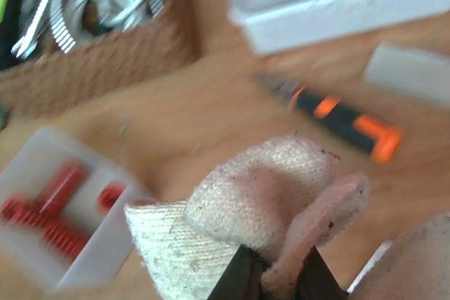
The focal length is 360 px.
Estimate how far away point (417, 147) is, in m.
0.357
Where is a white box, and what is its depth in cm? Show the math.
Position in the image: (37, 162)
Endpoints: (8, 165), (123, 261)
Apparent span = sqrt((123 - 8)^2 + (261 - 165)^2) = 150 px
True span ≈ 15.5 cm
Distance = focal length * true span / apparent span = 360 * 15.5 / 150 = 37.2 cm
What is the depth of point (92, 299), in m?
0.354
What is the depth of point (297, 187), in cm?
11.0
